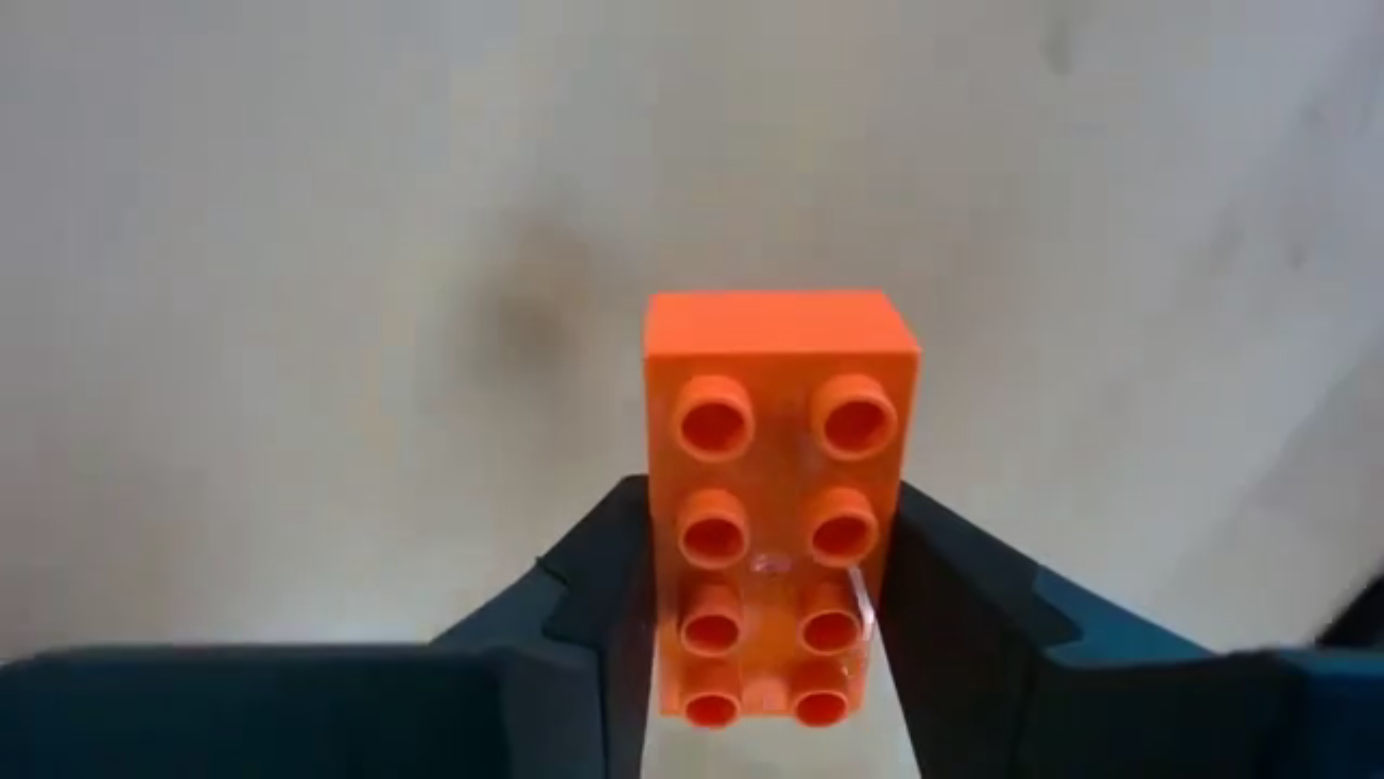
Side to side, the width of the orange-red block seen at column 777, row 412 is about 30 millimeters.
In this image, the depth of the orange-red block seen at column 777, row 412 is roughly 81 millimeters.
